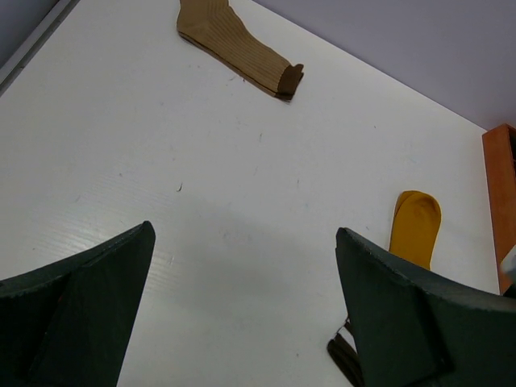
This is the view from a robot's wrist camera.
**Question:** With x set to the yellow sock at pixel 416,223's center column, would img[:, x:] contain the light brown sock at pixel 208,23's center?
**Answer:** No.

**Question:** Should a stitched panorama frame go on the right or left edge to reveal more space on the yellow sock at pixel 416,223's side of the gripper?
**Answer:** Right.

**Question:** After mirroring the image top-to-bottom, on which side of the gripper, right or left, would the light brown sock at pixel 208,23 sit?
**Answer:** Left.

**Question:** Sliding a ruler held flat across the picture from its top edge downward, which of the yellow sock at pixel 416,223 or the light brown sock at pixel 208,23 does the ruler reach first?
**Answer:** The light brown sock.

